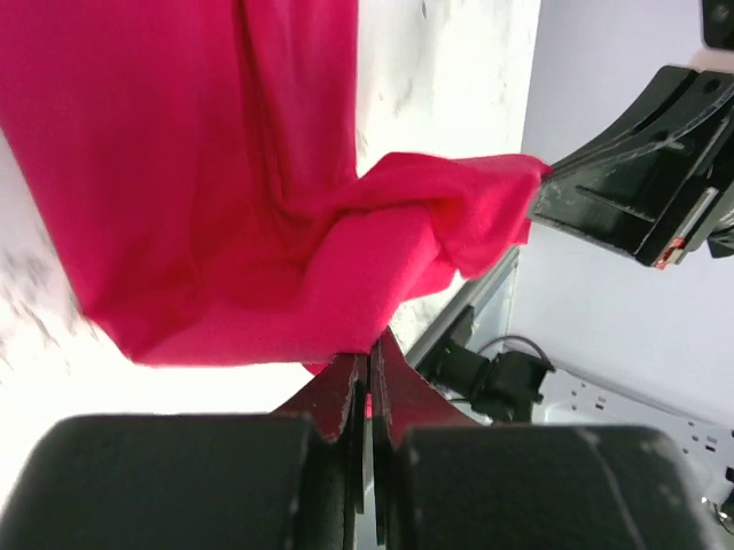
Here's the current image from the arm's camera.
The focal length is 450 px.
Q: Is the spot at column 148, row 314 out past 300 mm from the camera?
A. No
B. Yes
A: A.
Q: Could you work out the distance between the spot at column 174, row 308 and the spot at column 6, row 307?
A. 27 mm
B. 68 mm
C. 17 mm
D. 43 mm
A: B.
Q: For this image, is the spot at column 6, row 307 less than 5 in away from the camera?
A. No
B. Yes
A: A.
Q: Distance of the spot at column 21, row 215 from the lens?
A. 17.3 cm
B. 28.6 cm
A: A.
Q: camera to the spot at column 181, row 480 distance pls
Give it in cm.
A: 3.1 cm
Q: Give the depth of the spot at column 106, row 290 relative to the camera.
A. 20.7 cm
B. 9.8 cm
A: A.
